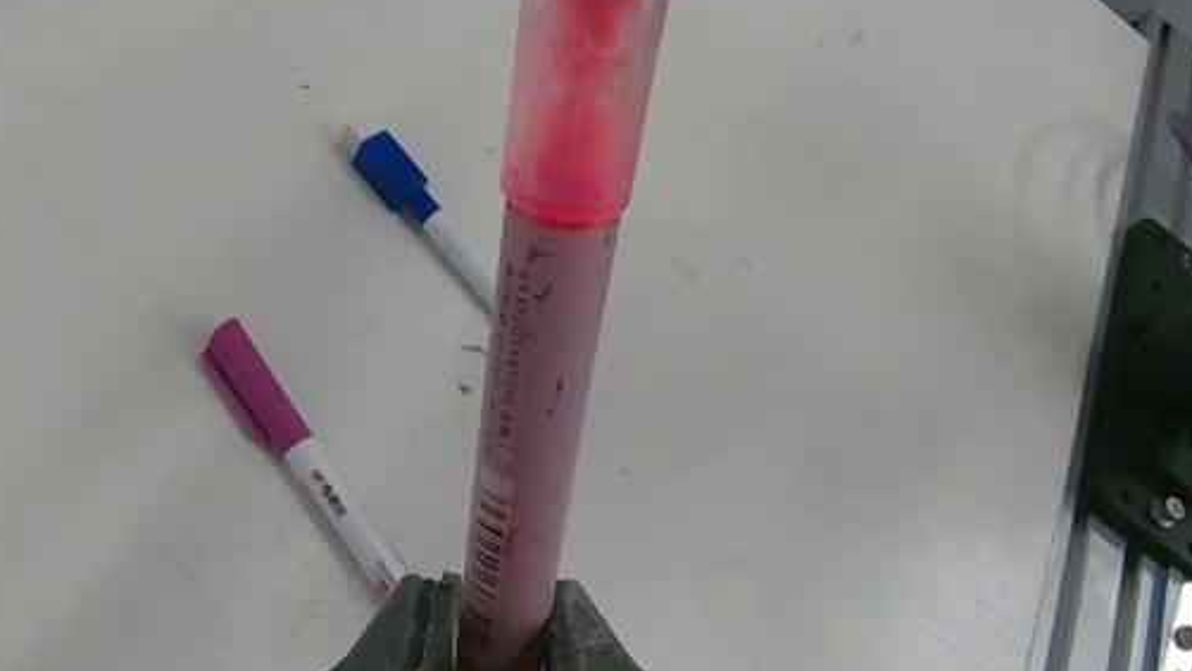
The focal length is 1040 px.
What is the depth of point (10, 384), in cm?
27.0
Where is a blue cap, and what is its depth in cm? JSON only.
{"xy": [384, 162], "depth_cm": 33.6}
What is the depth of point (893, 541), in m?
0.377
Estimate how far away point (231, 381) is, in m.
0.290
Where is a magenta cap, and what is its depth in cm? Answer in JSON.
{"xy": [243, 372], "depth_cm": 28.9}
